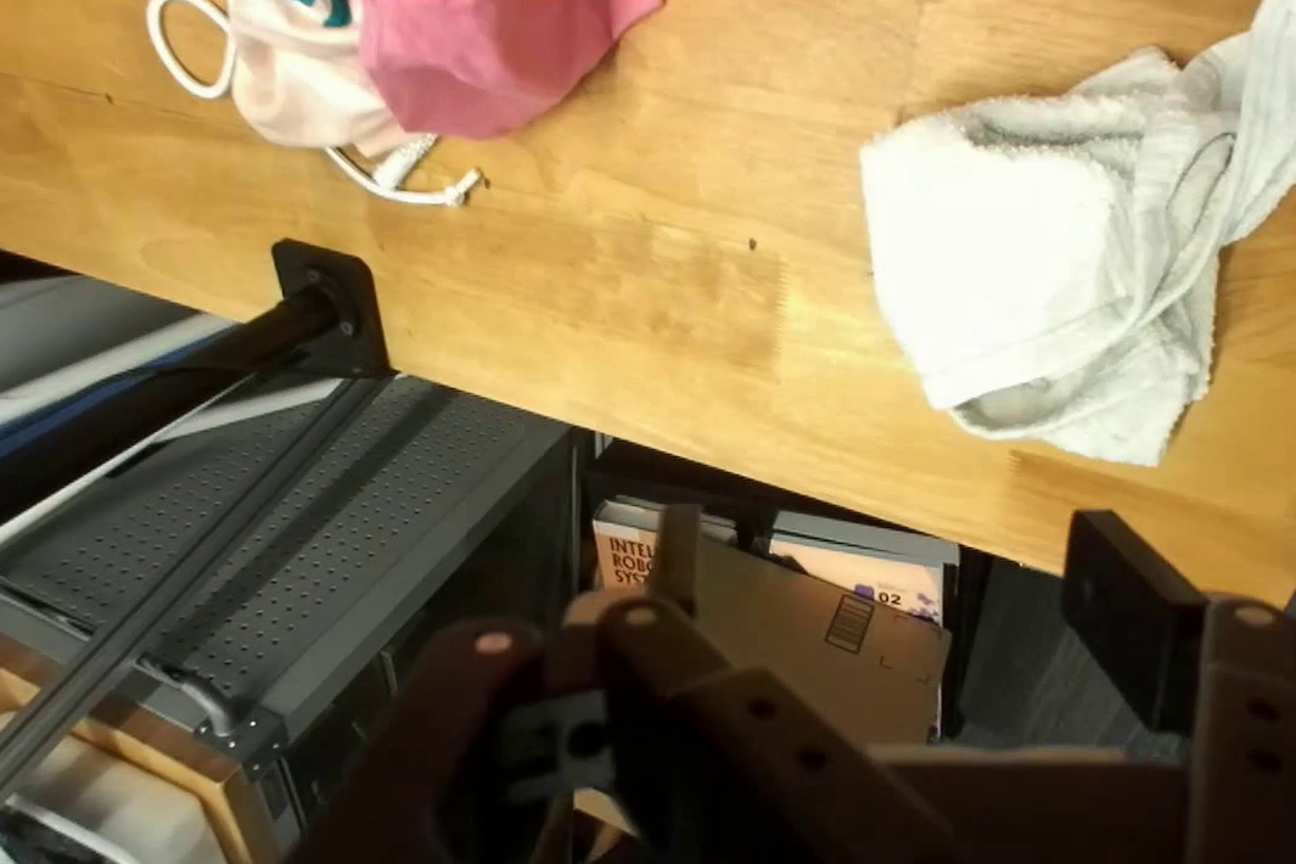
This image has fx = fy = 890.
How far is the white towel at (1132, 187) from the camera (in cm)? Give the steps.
True size ≈ 13.2 cm
Edge pixels: (1092, 78), (1206, 388)
Size in pixels = √((1206 - 1092)² + (388 - 78)²) = 330 px
Distance = focal length × true size / size in pixels = 890 × 13.2 / 330 = 35.6 cm
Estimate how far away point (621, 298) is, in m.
0.512
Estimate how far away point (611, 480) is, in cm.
115.2
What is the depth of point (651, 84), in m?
0.433
